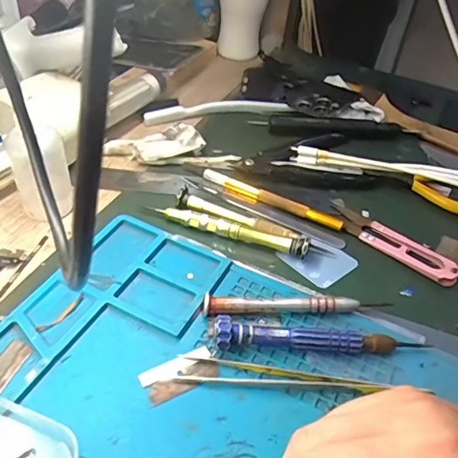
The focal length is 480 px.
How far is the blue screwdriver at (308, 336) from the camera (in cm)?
26.8
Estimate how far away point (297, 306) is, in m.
0.283
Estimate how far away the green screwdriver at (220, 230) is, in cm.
33.4
